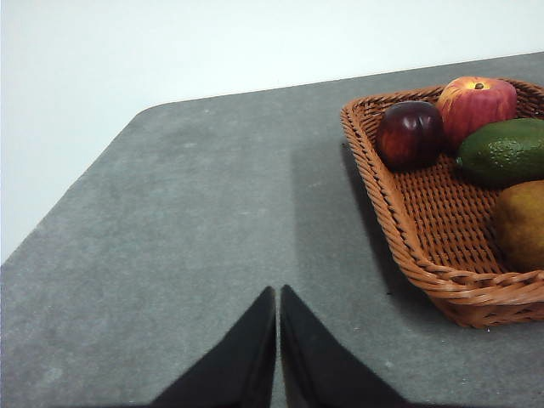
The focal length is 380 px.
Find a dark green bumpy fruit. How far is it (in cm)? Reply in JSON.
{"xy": [503, 151], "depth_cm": 30.8}
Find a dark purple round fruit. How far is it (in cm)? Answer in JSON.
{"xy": [409, 134], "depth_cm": 34.8}
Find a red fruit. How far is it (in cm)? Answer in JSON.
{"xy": [476, 104], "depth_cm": 34.5}
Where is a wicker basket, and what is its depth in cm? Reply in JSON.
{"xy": [407, 230], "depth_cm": 22.8}
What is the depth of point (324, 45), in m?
0.67
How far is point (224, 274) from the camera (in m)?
0.31
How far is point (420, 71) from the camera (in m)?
0.67
